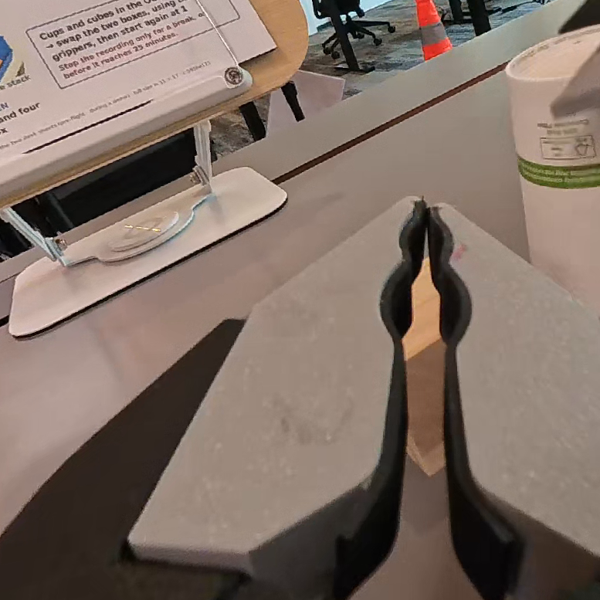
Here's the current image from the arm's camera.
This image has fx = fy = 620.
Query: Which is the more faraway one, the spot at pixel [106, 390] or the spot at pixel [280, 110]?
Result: the spot at pixel [280, 110]
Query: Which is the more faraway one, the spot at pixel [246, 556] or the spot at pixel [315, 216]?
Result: the spot at pixel [315, 216]
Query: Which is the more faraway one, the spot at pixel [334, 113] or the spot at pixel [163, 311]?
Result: the spot at pixel [334, 113]
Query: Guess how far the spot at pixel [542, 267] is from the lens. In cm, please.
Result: approx. 24 centimetres
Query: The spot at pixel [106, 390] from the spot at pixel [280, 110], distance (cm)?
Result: approx. 229 centimetres
